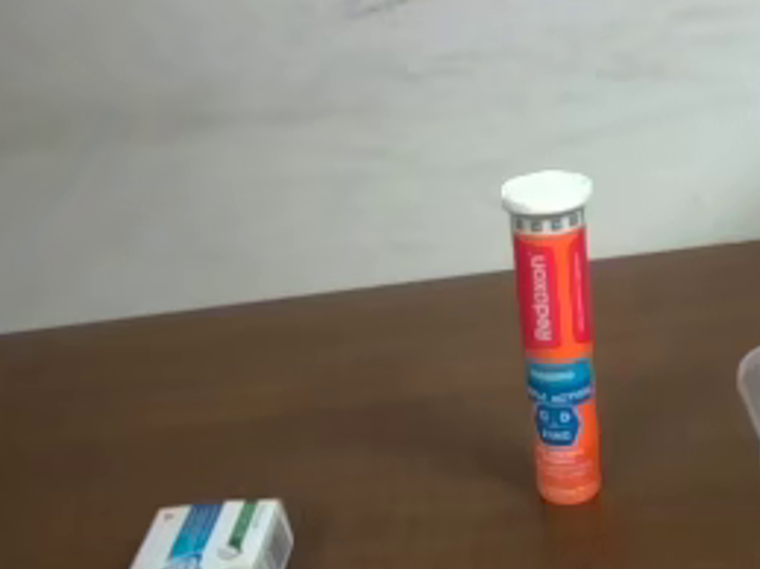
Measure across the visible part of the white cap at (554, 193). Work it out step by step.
Physical size ≈ 3.0 cm
Endpoints: (503, 193), (588, 193)
Size in pixels = 588 - 503 = 85 px
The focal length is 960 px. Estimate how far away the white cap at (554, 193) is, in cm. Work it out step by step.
Distance = focal length * physical size / size in pixels = 960 * 3.0 / 85 = 33.9 cm
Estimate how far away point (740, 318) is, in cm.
53.5
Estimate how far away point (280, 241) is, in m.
0.61
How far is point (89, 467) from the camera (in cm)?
47.2
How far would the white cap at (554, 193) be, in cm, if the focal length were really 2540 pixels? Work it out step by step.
Distance = focal length * physical size / size in pixels = 2540 * 3.0 / 85 = 89.6 cm
